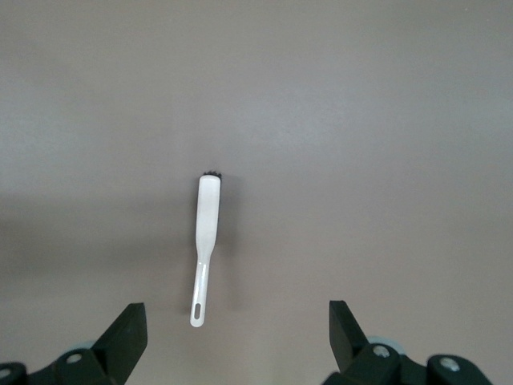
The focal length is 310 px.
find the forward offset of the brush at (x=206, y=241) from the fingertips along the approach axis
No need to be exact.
42 cm.
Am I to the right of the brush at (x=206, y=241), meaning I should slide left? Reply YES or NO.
YES.
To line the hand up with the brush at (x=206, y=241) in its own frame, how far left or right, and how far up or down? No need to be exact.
8 cm to the left, 8 cm down.
